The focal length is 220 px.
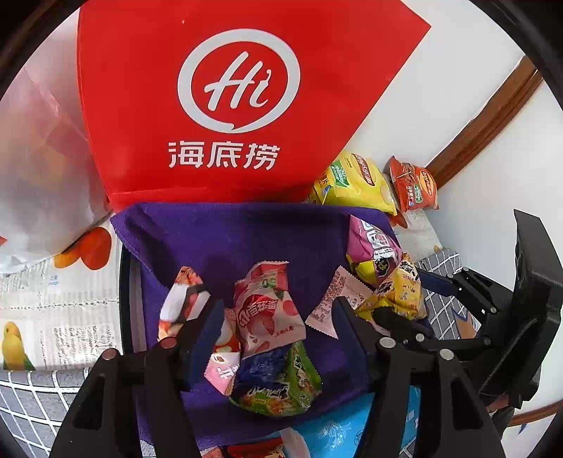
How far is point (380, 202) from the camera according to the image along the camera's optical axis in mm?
322

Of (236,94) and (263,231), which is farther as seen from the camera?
(263,231)

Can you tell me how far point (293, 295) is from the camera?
0.22 m

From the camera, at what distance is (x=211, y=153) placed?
0.16m

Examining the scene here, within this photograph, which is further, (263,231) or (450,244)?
(450,244)

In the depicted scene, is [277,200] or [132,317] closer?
[132,317]

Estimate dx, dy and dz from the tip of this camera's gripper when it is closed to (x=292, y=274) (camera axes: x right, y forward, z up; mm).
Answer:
(17, 102, 3)

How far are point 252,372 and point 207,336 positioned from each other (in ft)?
0.25

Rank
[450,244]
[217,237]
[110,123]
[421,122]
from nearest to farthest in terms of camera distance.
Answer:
[110,123], [217,237], [421,122], [450,244]

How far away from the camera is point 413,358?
6.6 centimetres

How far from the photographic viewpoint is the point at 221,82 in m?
0.11

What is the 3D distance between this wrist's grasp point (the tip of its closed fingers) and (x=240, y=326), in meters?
0.05

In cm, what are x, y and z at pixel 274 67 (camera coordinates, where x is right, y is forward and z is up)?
(-0.2, 10.7, 11.7)

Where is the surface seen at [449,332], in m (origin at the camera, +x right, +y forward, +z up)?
(0.316, 0.280, -0.161)

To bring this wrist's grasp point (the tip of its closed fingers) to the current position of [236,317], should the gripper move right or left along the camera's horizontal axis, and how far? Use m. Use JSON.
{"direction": "left", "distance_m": 0.033}

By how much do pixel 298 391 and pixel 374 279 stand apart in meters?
0.14

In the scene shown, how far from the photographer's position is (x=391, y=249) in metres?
0.21

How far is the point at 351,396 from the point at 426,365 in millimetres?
128

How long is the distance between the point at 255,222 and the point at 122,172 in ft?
0.48

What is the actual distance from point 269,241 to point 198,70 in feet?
0.60

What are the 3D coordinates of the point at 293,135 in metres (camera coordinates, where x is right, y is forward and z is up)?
(0.014, 0.167, 0.092)

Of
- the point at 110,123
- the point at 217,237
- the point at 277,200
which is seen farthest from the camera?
the point at 277,200

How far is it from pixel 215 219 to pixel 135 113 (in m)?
0.13

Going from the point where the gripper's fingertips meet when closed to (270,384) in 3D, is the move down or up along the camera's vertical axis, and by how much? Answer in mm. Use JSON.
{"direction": "down", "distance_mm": 67}

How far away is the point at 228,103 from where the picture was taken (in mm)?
126

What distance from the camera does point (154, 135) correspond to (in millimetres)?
126

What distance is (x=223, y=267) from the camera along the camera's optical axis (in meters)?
0.21
